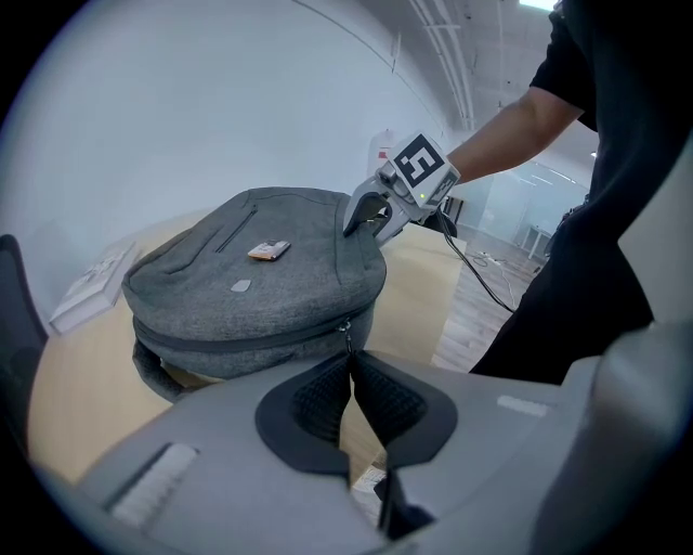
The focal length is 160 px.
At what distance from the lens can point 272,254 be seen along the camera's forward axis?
8.57 inches

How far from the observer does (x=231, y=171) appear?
2.037 feet

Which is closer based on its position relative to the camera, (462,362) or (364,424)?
(364,424)

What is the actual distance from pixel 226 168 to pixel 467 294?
83.40 inches

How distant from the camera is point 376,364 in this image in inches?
3.35

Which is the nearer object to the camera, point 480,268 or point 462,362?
point 462,362

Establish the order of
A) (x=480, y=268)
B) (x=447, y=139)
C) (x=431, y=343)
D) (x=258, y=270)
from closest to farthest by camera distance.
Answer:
(x=431, y=343) < (x=258, y=270) < (x=480, y=268) < (x=447, y=139)

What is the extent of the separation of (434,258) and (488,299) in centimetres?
171.2

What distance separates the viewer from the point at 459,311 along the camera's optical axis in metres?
1.271

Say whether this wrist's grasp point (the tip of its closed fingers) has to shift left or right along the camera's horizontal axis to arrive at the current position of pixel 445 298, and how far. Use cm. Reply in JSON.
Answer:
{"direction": "right", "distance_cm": 13.5}

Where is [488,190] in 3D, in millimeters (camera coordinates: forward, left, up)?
(2874, -3296, 1972)

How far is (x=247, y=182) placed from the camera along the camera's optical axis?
0.709 meters

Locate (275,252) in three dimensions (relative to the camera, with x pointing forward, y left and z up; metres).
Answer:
(0.224, 0.104, 0.032)

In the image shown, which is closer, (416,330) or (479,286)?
(416,330)

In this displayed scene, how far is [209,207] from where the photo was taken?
62.0 centimetres

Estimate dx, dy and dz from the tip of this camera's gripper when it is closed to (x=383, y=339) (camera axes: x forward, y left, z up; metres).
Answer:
(0.052, -0.029, -0.015)

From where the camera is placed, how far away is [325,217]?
0.357 meters

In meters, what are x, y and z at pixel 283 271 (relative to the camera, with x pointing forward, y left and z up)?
(0.198, 0.082, 0.004)

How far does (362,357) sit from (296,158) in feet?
3.607

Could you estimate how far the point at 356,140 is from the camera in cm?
109.1

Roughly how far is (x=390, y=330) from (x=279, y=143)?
3.421 feet

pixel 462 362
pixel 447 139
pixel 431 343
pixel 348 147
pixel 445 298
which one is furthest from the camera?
pixel 447 139

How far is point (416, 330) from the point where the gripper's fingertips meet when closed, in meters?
0.096

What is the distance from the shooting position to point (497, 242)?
9.538 ft

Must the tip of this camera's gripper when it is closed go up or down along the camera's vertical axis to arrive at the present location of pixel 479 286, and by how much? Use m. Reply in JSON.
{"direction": "down", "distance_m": 0.086}

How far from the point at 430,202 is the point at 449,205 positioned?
4269 millimetres

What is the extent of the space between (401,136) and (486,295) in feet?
5.862
